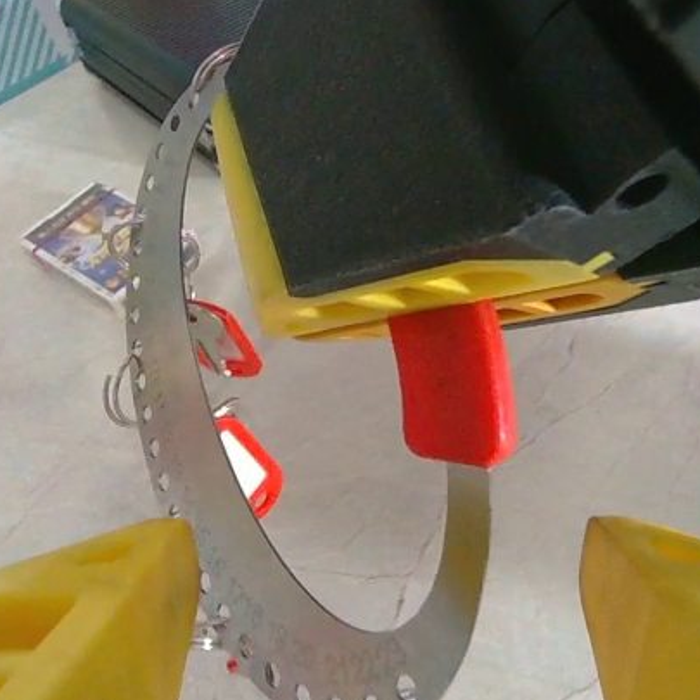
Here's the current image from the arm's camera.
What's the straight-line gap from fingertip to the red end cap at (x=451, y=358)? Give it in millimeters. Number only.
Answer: 28
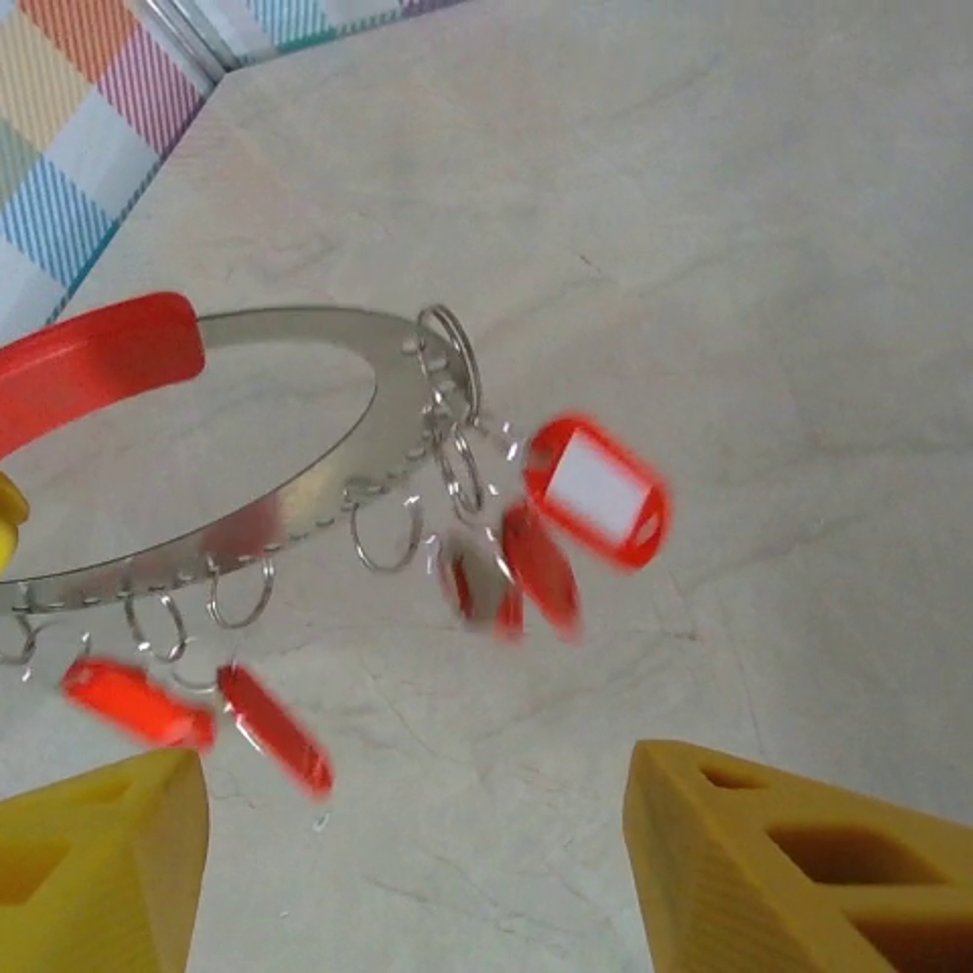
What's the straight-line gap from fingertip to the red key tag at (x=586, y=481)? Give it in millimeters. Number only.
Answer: 83
